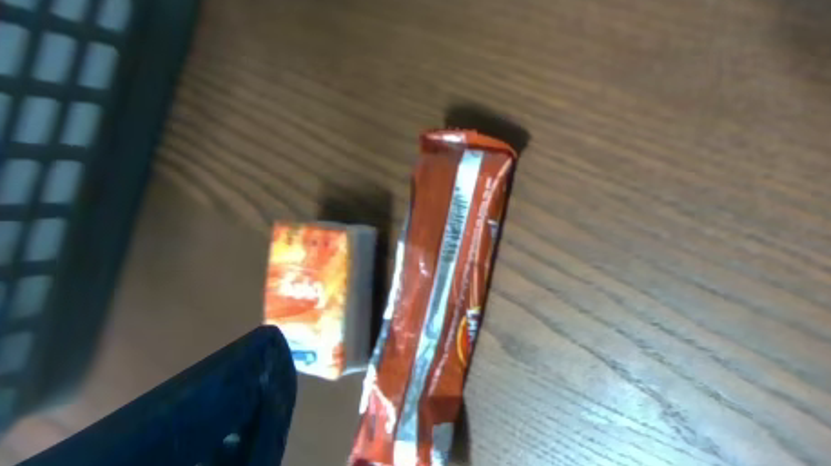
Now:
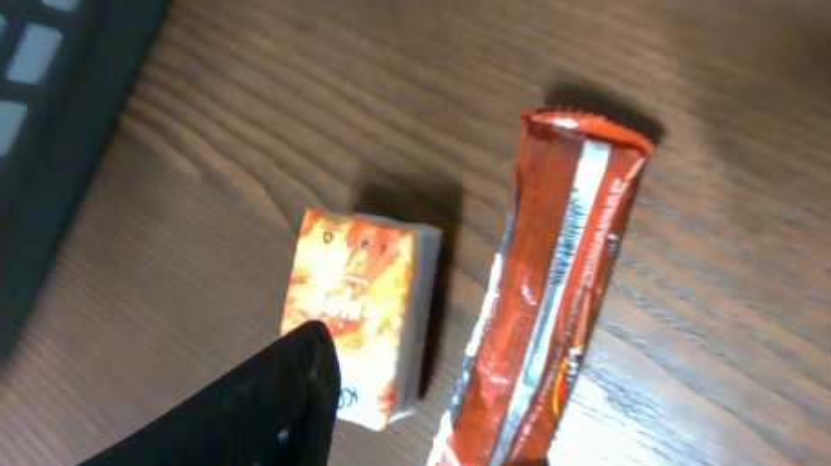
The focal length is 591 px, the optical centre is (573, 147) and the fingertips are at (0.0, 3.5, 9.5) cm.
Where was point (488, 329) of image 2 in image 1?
[399, 298]
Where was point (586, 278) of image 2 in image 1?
[472, 255]
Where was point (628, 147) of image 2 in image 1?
[498, 152]
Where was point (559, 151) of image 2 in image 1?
[444, 160]
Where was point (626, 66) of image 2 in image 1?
[499, 87]
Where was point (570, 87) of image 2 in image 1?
[460, 108]
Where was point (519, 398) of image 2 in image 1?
[424, 347]
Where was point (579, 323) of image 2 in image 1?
[472, 290]
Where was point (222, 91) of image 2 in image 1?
[220, 136]
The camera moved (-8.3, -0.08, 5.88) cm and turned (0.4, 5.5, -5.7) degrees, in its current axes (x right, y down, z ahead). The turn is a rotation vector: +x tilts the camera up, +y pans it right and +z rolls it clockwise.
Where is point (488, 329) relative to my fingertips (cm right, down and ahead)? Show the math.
Match in image 1: (399, 298)
Lens distortion: small
Corrected for the turn = (399, 298) rotated by (-0.4, -5.5, 5.7) degrees = (320, 286)
Disparity in x = 320 - 488 = -168 px
Pixels from centre = 320 - 573 = -253 px
Depth = (focal length * move right - pixels from centre * move ahead) / disparity = (591 * (-8.3) - (-253) * 5.88) / (-168) = (-4905.3 - (-1487.64)) / (-168) = -3417.66 / (-168) = 20.3 cm
Right of the camera = (x - centre x) * depth / focal length = (488 - 573) * 20.3 / 591 = -2.9 cm
Down from the camera = (y - centre y) * depth / focal length = (329 - 147) * 20.3 / 591 = 6.3 cm
Offset = (right, down, depth) - fingertips = (-2.9, 6.3, 20.3) - (0.0, 3.5, 9.5) = (-2.9, 2.8, 10.8) cm
Would the fingertips close on that exact spot? no
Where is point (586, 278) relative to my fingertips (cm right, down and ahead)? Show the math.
Match in image 1: (472, 255)
Lens distortion: small
Corrected for the turn = (472, 255) rotated by (-0.4, -5.5, 5.7) degrees = (402, 248)
Disparity in x = 402 - 586 = -184 px
Pixels from centre = 402 - 573 = -171 px
Depth = (focal length * move right - pixels from centre * move ahead) / disparity = (591 * (-8.3) - (-171) * 5.88) / (-184) = (-4905.3 - (-1005.48)) / (-184) = -3899.82 / (-184) = 21.2 cm
Right of the camera = (x - centre x) * depth / focal length = (586 - 573) * 21.2 / 591 = 0.5 cm
Down from the camera = (y - centre y) * depth / focal length = (278 - 147) * 21.2 / 591 = 4.7 cm
Offset = (right, down, depth) - fingertips = (0.5, 4.7, 21.2) - (0.0, 3.5, 9.5) = (0.5, 1.2, 11.7) cm
Would the fingertips close on that exact spot? no
